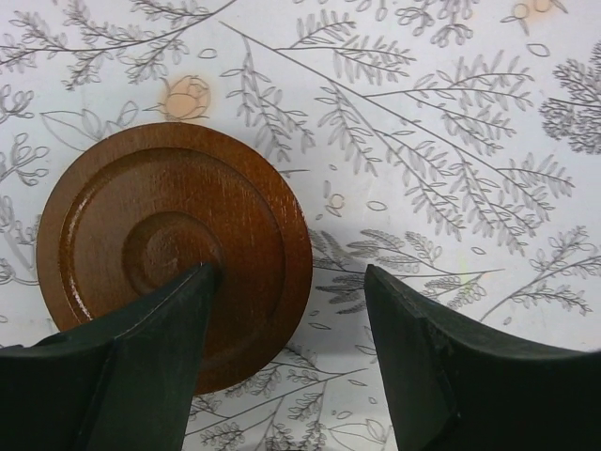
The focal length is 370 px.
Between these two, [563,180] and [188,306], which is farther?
[563,180]

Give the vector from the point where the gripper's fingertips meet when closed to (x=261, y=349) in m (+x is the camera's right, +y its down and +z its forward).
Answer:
(-0.012, 0.031, 0.002)

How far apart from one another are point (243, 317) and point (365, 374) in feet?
0.195

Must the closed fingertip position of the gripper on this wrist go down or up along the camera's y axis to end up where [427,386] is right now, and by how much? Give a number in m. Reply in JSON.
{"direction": "down", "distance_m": 0.018}

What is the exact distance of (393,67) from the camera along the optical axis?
14.7cm

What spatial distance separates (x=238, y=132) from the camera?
0.491 feet

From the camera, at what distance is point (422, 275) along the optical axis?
0.510 feet

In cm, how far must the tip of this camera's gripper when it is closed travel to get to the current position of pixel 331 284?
1.9

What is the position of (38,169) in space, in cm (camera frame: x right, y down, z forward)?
(-10.6, -2.5, 15.2)

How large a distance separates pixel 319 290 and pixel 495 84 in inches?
4.35

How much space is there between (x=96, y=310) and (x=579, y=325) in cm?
20.5

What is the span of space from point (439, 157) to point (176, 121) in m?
0.109

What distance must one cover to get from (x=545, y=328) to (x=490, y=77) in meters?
0.109

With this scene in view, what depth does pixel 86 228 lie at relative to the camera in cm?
14.6

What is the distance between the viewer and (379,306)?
127 millimetres

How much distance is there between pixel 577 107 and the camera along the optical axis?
0.148 metres

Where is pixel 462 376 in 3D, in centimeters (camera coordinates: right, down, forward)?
(3.1, 2.7, 6.6)

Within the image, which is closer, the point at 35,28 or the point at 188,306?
the point at 188,306

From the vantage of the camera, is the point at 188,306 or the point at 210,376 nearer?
the point at 188,306

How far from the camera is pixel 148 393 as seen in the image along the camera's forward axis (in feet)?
0.276

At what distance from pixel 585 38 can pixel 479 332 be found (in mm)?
140

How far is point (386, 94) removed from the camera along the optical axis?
14.8 centimetres

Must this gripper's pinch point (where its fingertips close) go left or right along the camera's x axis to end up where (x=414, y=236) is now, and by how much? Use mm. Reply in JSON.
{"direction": "right", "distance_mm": 52}

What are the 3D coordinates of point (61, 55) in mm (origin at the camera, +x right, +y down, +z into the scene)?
(-94, -70, 147)

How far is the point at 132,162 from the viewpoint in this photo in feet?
0.468
